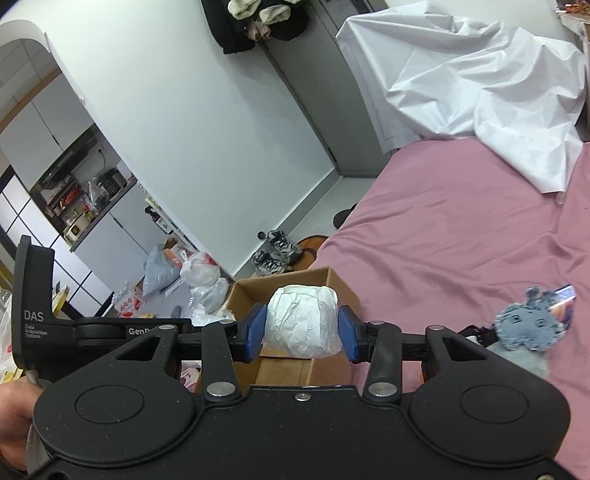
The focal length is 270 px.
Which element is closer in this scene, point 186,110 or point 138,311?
point 186,110

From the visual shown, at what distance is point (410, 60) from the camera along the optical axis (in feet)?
1.841

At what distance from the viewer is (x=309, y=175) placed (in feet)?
5.296

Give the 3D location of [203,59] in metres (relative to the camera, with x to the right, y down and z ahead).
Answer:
(-0.496, -0.920, 1.097)

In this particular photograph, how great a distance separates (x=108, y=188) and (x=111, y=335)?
2.583 metres

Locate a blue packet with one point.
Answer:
(564, 295)

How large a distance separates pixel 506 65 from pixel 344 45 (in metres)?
0.439

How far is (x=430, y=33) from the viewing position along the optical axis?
0.511 meters

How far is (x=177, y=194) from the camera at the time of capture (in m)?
1.198

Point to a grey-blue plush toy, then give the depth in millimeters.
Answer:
[527,328], 154 millimeters

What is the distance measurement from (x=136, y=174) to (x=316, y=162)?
1.031m

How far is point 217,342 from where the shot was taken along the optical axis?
7.9 centimetres

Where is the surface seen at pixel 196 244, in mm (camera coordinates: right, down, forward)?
(-565, 11, 1394)

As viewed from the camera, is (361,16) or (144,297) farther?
(144,297)

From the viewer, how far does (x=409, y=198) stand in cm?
46.1

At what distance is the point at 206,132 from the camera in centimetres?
121.6

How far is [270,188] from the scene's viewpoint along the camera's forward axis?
4.850 feet

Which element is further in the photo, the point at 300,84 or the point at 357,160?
the point at 357,160

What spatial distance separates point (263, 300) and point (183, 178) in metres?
1.028
